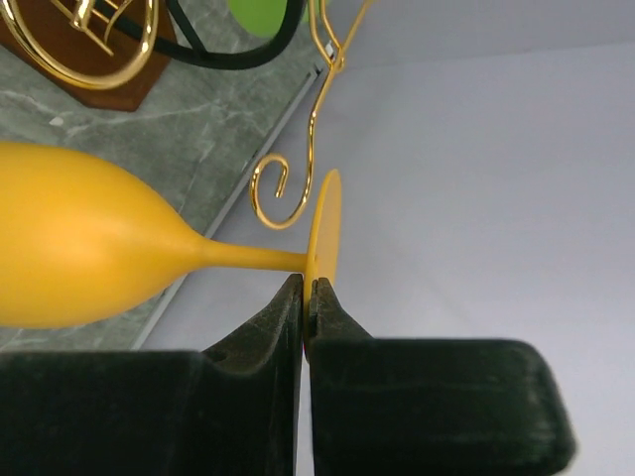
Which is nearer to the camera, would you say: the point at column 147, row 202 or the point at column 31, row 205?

the point at column 31, row 205

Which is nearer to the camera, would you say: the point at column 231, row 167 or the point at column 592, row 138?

the point at column 592, row 138

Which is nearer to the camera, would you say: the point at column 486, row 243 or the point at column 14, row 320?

the point at column 14, row 320

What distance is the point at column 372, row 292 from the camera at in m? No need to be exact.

approximately 0.40 metres

